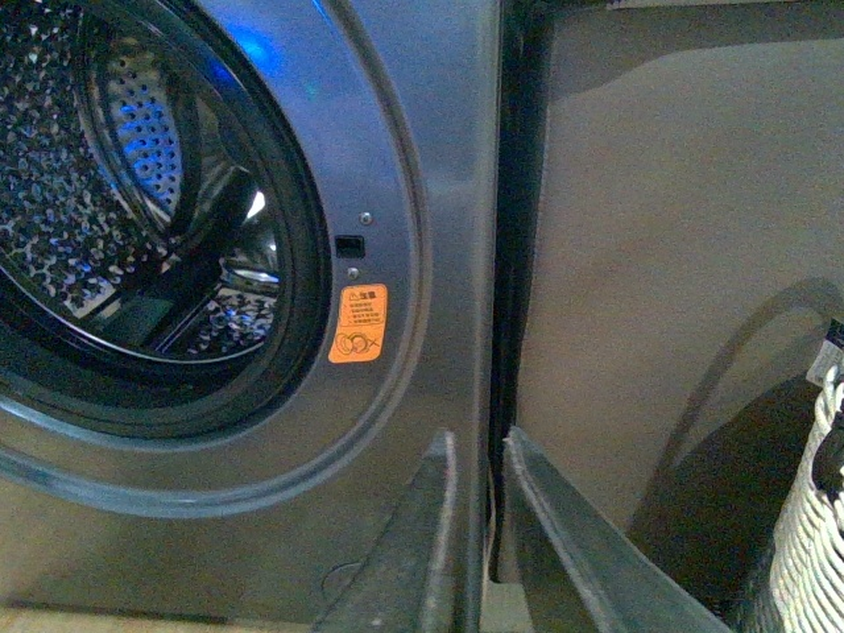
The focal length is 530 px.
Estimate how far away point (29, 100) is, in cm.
63.5
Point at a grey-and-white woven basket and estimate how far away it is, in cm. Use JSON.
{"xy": [811, 528], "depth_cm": 28.2}
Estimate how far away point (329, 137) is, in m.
0.29
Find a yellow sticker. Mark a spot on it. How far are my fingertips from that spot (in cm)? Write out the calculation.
Where the fingertips would meet: pixel (463, 440), depth: about 10.0 cm
Yellow sticker: pixel (358, 326), depth: about 35.3 cm
Ahead = object depth - fingertip depth = 35.3 - 10.0 = 25.3 cm
Right of the fingertips: about -5.1 cm
Down from the fingertips: about -2.0 cm
Total distance = sqrt(ahead^2 + right^2 + down^2) = sqrt(25.3^2 + (-5.1)^2 + (-2.0)^2) = 25.9 cm
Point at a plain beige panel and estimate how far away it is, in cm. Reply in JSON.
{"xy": [660, 264], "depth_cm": 32.9}
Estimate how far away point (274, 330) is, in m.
0.37
